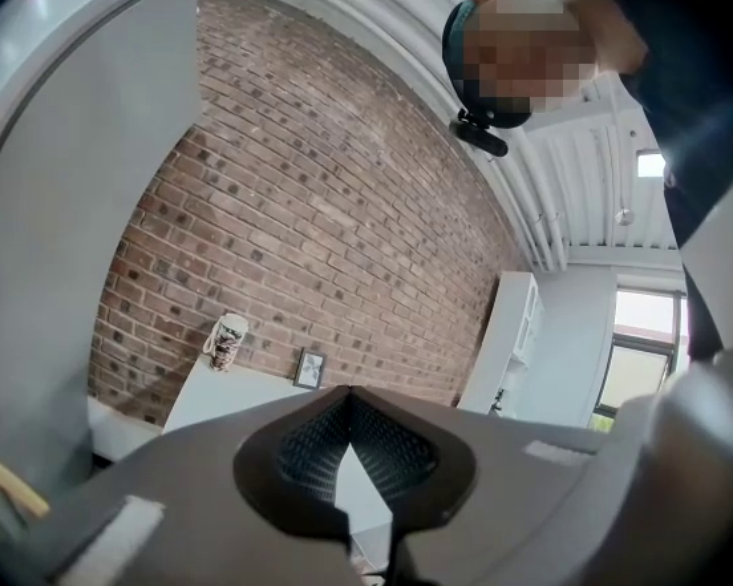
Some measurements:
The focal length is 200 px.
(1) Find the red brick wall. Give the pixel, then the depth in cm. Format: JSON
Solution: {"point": [318, 223], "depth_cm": 72.4}
